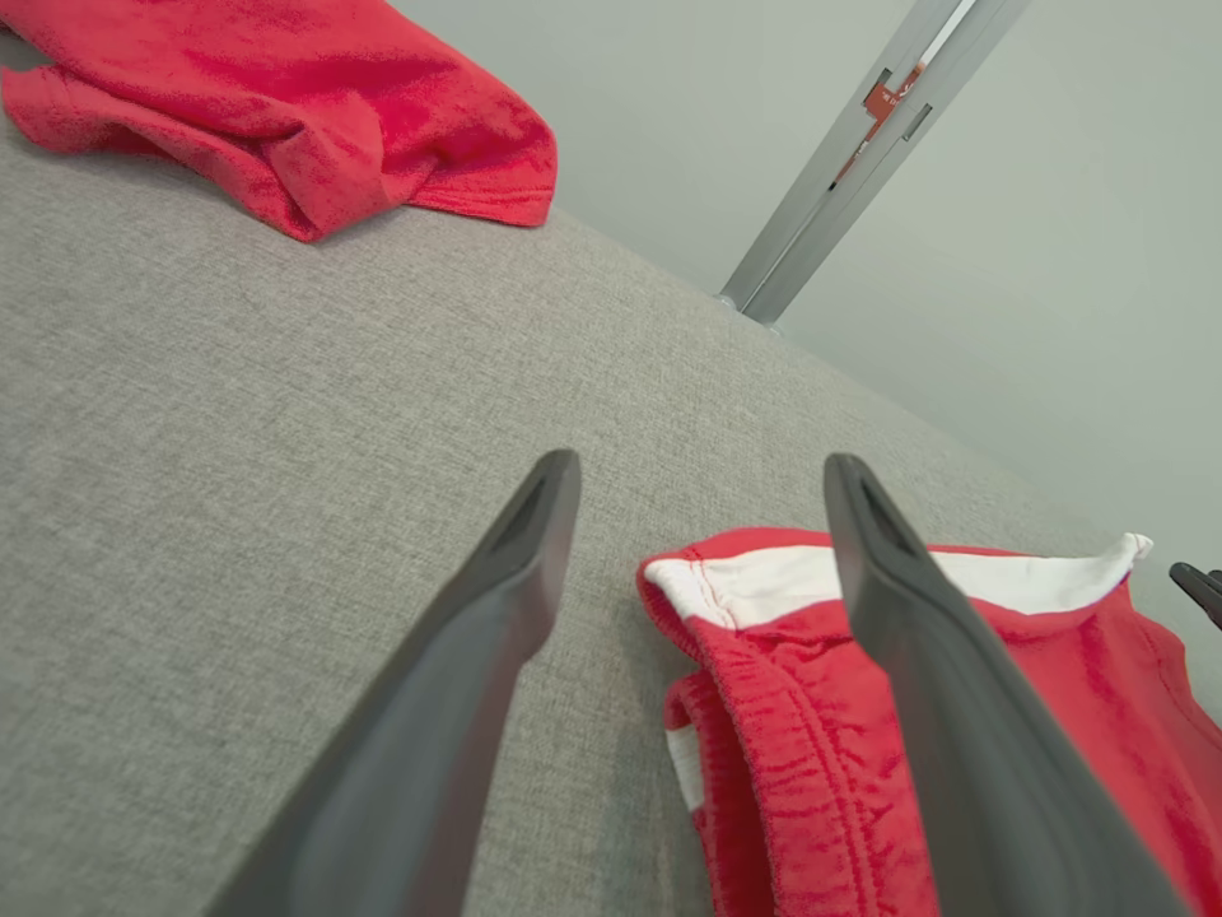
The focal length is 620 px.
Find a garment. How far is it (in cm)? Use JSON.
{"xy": [396, 116], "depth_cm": 25.6}
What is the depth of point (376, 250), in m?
0.230
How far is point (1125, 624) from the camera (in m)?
0.310
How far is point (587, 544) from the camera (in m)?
0.187
